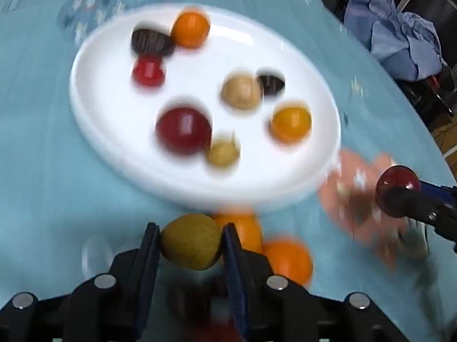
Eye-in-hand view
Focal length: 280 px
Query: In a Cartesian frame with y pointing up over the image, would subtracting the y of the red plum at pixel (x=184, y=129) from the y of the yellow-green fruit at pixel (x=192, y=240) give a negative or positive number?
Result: negative
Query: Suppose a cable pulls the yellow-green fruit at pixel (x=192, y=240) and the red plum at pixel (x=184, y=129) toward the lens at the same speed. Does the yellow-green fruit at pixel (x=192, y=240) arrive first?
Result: yes
